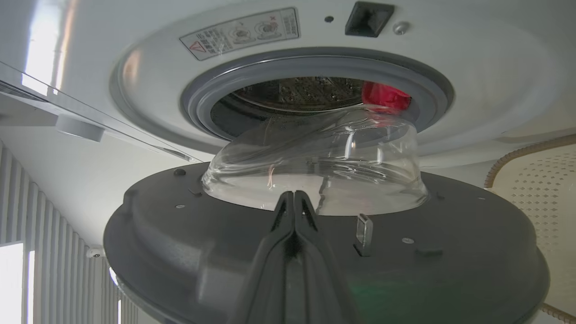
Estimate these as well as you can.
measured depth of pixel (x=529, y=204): 47.1 cm
